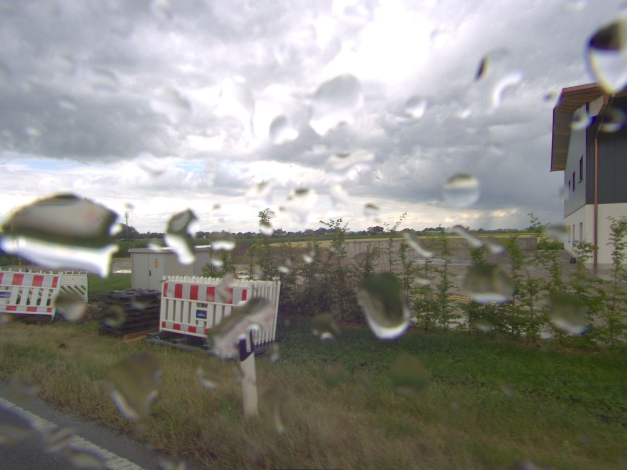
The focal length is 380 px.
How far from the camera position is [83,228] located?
1762cm

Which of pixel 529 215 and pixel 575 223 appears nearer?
pixel 529 215

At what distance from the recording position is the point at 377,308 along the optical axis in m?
7.10

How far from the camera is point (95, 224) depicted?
17725 millimetres

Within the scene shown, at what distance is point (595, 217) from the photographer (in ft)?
61.7

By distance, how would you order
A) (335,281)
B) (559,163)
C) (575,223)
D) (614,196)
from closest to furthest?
(335,281) → (614,196) → (575,223) → (559,163)

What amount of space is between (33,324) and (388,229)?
308 inches

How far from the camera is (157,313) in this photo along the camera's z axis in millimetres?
7710

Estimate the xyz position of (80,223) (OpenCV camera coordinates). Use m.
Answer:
(-10.75, -0.49, 17.53)

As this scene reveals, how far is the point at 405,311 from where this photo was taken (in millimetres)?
7020

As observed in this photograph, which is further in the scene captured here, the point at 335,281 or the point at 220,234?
the point at 220,234

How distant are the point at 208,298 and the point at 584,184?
21199 mm

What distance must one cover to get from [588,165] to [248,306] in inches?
776

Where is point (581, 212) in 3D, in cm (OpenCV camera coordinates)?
(1508, -124, 2200)

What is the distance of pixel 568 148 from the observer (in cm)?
3216

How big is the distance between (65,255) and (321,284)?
4310 centimetres

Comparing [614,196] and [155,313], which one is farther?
[614,196]

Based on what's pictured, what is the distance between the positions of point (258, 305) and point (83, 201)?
49.3 feet

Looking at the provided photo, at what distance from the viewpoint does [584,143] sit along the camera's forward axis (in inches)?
798

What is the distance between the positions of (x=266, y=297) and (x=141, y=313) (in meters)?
2.85

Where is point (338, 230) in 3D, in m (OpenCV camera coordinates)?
(0.51, -0.10, 8.01)

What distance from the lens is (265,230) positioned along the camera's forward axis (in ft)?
28.1

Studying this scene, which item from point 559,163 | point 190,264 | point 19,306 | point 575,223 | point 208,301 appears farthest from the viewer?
point 559,163
